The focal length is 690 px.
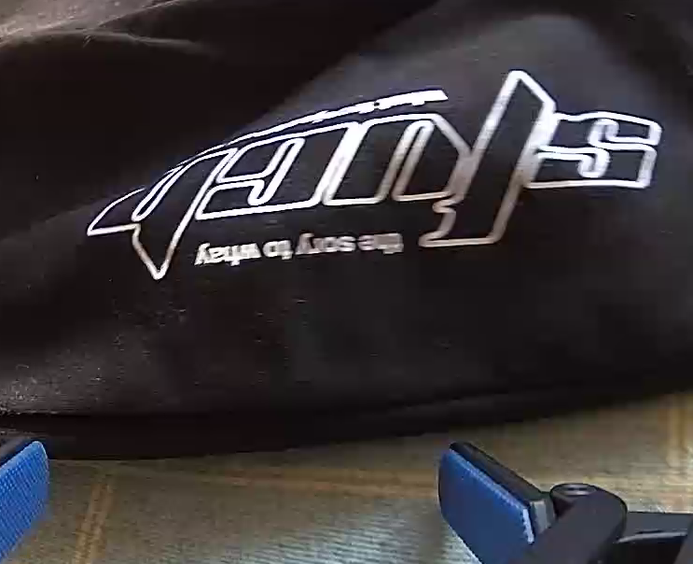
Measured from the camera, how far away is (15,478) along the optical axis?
0.341 ft

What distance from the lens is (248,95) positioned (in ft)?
0.59

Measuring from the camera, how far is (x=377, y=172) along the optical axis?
16.3 cm

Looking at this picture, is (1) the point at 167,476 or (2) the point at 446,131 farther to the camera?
(1) the point at 167,476

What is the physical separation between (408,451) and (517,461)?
2.8cm

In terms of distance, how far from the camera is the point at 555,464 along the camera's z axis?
16.2 cm

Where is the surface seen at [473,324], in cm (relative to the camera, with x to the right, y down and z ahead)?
(3.0, 1.0, 16.4)

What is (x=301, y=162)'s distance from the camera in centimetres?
15.8

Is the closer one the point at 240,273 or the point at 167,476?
the point at 240,273

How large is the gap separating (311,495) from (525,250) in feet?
0.27

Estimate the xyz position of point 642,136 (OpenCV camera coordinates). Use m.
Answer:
(0.077, -0.037, 0.165)

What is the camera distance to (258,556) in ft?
0.56

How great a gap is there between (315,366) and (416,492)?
41mm

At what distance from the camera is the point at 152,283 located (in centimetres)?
15.6

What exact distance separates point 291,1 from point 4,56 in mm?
83

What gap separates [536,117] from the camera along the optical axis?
0.545 ft

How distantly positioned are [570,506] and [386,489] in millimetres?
85

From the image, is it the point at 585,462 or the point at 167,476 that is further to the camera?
the point at 167,476

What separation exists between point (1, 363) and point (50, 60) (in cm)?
8.5

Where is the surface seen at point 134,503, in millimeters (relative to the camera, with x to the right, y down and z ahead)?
(-60, 64, 187)

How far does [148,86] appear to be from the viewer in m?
0.18
